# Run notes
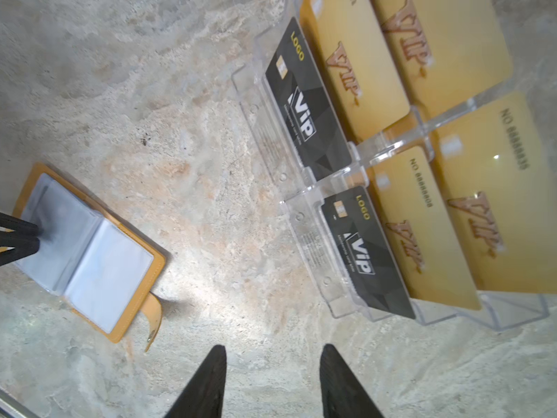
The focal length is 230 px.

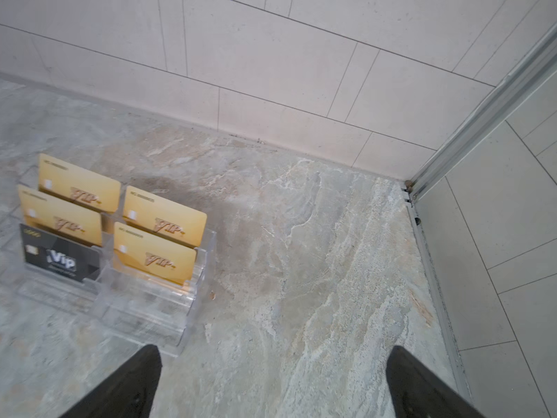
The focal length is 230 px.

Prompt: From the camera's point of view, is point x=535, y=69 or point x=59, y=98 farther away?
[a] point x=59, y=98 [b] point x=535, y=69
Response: [a]

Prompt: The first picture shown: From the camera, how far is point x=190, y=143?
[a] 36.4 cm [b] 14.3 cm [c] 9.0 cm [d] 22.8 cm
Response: [d]

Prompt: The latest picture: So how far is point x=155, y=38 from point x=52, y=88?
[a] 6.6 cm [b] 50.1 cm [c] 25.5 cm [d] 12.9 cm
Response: [c]

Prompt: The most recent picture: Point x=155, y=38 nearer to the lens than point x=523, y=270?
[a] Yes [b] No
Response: [b]

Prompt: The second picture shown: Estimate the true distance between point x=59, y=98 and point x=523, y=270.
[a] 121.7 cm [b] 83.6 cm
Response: [b]

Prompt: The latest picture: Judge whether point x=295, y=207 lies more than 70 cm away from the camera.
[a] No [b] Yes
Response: [a]

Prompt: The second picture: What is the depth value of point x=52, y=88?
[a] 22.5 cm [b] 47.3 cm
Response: [b]

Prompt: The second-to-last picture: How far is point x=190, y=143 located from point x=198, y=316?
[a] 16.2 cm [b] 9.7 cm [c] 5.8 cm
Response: [a]

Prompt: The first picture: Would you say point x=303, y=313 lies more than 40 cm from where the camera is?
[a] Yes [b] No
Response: [b]

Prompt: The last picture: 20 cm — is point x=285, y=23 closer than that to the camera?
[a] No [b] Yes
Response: [a]

